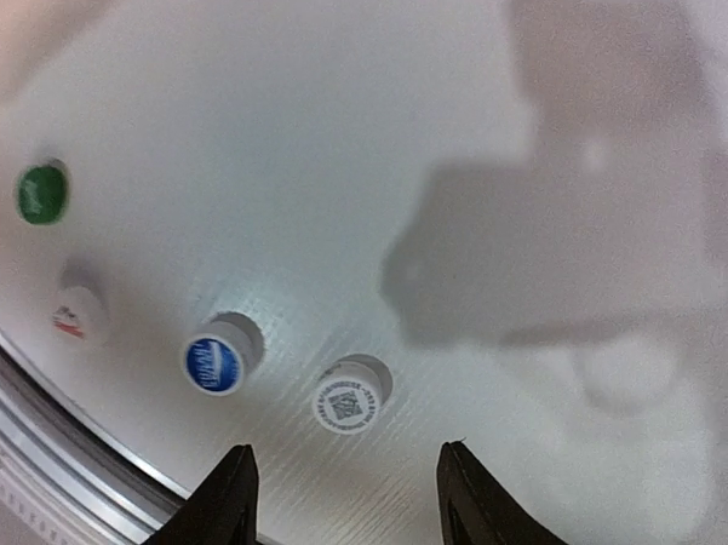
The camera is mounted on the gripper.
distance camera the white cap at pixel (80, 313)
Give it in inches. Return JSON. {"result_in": 6.7}
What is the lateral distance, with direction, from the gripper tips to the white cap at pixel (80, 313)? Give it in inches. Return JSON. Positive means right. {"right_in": -5.0}
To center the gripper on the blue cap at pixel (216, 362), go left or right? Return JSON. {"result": "left"}
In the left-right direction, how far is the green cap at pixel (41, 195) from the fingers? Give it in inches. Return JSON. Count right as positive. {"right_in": -5.8}
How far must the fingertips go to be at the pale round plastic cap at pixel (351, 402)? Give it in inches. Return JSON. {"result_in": 3.0}
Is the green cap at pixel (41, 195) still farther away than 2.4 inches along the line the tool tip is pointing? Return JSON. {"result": true}
